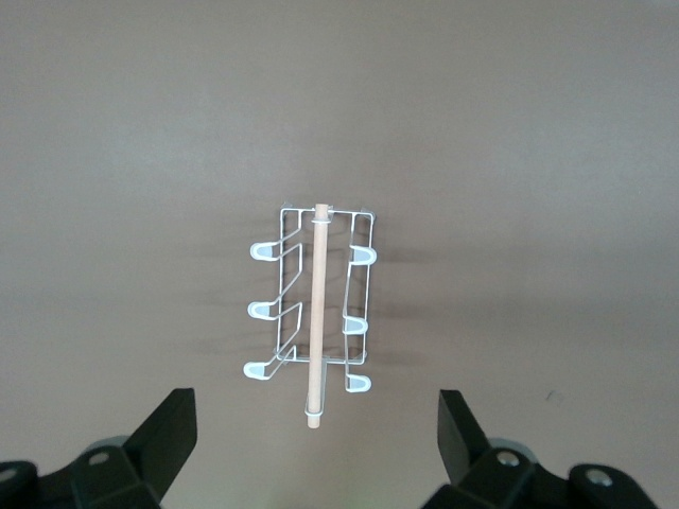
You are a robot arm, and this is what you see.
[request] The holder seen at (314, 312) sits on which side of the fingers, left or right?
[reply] Left.
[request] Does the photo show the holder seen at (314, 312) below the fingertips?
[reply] No.
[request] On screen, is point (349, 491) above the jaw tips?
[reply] No.
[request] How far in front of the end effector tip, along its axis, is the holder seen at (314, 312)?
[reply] 27.6 cm.
